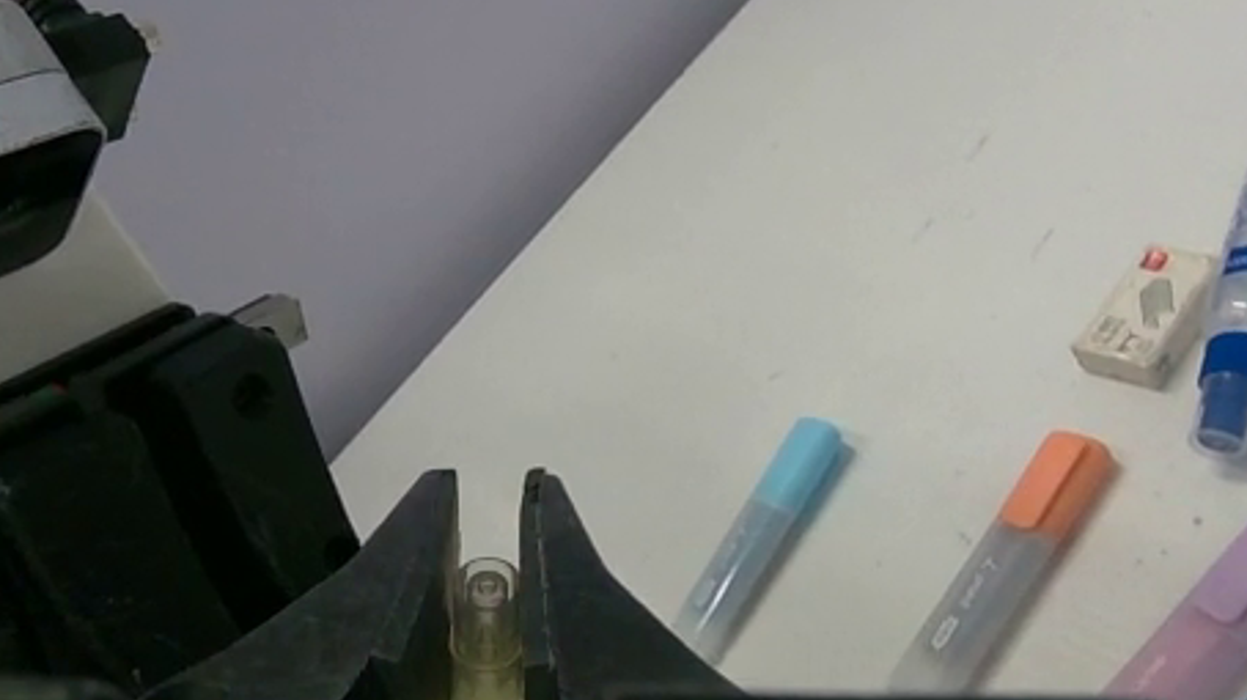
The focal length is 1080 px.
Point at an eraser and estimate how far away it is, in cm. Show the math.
Pixel: (1146, 325)
Endpoints: (1107, 378), (1198, 254)
Size in pixels = sqrt((1198 - 1107)^2 + (378 - 254)^2) = 154 px
True size: about 5.5 cm
Distance = focal length * true size / size in pixels = 1080 * 5.5 / 154 = 38.6 cm
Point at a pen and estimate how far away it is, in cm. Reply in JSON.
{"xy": [1067, 476], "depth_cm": 37.1}
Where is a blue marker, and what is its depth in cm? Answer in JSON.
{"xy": [811, 454], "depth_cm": 44.9}
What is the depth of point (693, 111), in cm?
71.5
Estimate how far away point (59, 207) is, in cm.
16.0
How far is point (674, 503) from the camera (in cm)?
49.4
